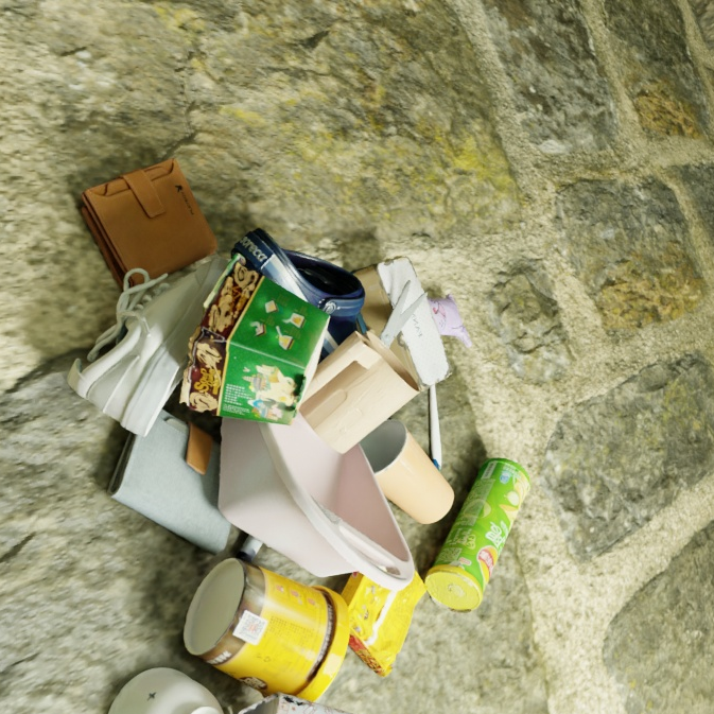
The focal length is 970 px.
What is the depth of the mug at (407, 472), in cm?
114.0
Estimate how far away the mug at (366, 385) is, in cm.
99.0
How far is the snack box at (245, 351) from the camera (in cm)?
88.8
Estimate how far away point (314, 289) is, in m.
0.969
